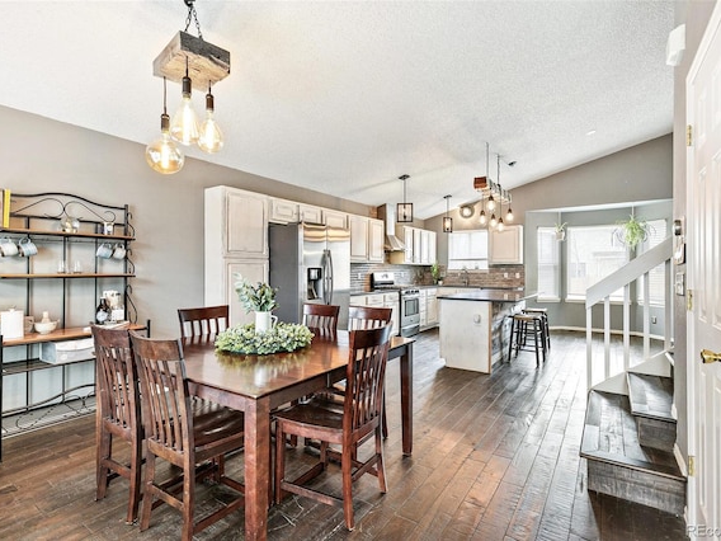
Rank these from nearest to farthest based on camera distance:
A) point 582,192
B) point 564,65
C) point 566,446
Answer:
point 566,446 → point 564,65 → point 582,192

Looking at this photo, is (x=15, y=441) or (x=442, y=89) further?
(x=442, y=89)

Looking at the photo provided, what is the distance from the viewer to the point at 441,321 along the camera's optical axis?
5.16 meters

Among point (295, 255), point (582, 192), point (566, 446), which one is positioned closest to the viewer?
point (566, 446)

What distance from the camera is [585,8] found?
288cm

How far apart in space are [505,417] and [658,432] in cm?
123

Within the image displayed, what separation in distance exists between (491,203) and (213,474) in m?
4.36

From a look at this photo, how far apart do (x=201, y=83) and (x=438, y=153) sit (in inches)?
154

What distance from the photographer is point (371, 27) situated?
2.73 m

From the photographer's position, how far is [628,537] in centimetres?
185

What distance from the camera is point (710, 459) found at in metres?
1.51

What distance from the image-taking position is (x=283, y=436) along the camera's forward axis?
226 cm

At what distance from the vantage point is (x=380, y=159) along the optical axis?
17.6 ft

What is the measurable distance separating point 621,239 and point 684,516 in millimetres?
6582

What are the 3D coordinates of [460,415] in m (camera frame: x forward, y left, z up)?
(3.42, -0.91, -1.32)

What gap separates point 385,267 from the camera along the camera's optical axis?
7838 millimetres

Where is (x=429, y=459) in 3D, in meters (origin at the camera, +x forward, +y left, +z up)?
(2.64, -0.49, -1.32)

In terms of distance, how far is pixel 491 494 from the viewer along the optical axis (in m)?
2.22

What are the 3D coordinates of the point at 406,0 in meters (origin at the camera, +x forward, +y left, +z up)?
(2.51, -0.31, 1.80)

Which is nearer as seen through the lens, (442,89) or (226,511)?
(226,511)

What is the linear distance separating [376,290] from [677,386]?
5.09 m

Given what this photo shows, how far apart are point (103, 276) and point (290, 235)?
2.00 m

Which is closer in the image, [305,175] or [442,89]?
[442,89]
